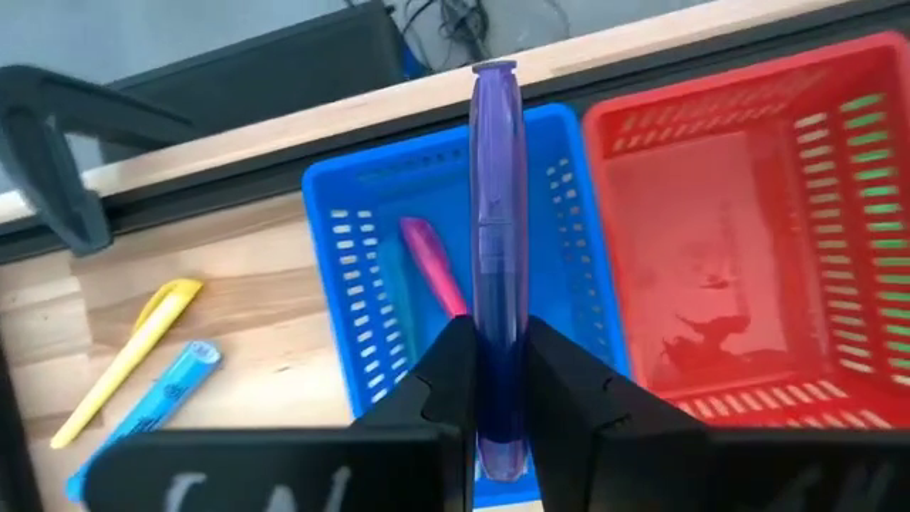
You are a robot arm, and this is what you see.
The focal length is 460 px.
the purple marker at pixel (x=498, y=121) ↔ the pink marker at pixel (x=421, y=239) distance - 14 cm
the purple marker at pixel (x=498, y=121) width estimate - 1 cm
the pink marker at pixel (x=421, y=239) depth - 23 cm
